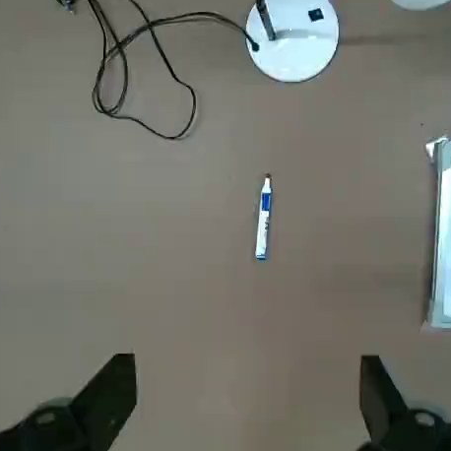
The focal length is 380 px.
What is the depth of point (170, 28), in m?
0.58
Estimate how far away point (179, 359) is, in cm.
64.6
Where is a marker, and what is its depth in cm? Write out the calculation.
Pixel: (267, 192)
Edges: (260, 259), (268, 174)
Size in the image = √((268 - 260)² + (259 - 174)²) = 85 px
Real size ≈ 13.6 cm
Depth = focal length × real size / size in the image = 380 × 13.6 / 85 = 60.8 cm
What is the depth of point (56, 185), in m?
0.62
